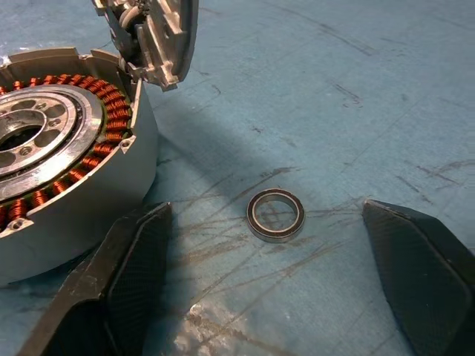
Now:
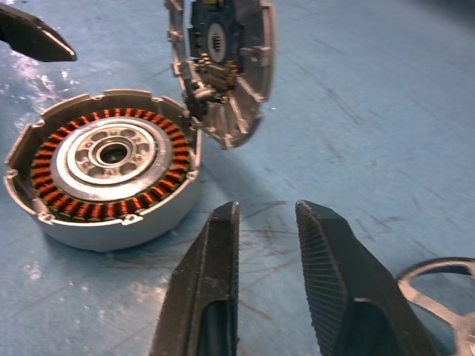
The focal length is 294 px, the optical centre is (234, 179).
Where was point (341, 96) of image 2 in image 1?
[340, 29]
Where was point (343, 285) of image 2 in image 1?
on the gripper
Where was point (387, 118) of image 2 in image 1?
[407, 42]
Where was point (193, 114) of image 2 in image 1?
[127, 59]
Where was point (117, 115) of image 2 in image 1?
[32, 85]
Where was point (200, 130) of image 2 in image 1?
[140, 79]
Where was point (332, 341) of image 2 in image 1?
on the gripper
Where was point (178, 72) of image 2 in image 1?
[101, 5]
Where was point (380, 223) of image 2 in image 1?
[436, 174]
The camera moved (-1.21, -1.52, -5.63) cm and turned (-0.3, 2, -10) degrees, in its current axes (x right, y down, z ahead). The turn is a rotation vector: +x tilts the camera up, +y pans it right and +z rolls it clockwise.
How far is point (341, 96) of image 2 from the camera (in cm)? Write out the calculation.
Same point in image 1: (340, 29)
Lens distortion: small
With the camera's turn undone = (340, 29) rotated by (0.3, -2, 10) degrees = (353, 49)
Shift in y = 49 - 96 = -47 px
Pixels from centre = 49 - 179 = -130 px
Depth = (focal length × move down - pixels from centre × move ahead) / shift = (294 × (-1.52) - (-130) × (-5.63)) / (-47) = (-446.88 - 731.9) / (-47) = -1178.78 / (-47) = 25.1 cm
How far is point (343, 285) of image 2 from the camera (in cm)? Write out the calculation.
Same point in image 1: it moves with the camera, so can't triangulate
Depth by eye ≈ 6.3 cm
